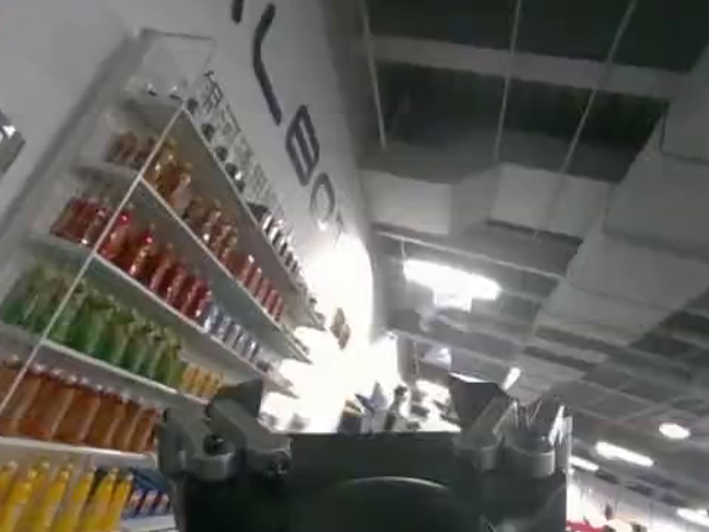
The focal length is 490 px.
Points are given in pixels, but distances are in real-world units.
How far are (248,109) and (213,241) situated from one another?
3.549 feet

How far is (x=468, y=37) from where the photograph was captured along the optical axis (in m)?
3.81

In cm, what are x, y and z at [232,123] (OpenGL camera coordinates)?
(-75.0, 86.6, -295.2)

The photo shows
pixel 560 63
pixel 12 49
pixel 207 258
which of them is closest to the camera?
pixel 12 49

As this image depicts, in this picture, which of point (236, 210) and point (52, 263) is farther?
point (236, 210)

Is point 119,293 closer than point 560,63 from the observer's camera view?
Yes

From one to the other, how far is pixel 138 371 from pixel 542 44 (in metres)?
3.45

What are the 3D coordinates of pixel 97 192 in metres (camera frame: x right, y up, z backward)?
(-1.009, 0.286, -1.862)

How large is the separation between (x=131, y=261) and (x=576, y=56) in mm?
3247

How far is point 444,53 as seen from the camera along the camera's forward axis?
3.98 m

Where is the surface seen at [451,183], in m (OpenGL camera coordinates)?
(1.003, 0.845, -5.079)

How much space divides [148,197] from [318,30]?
8.224ft

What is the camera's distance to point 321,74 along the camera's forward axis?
401.7cm

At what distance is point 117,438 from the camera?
82.64 inches

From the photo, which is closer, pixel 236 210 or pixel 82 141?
pixel 82 141

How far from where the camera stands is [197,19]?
2386mm

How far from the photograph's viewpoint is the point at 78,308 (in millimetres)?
1686

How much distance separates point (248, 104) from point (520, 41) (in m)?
2.09

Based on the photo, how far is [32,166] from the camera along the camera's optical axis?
1720 mm

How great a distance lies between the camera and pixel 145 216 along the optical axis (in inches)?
79.35

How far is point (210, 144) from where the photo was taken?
79.94 inches

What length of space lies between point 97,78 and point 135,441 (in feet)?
5.26

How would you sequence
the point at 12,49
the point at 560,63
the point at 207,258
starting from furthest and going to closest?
the point at 560,63 → the point at 207,258 → the point at 12,49
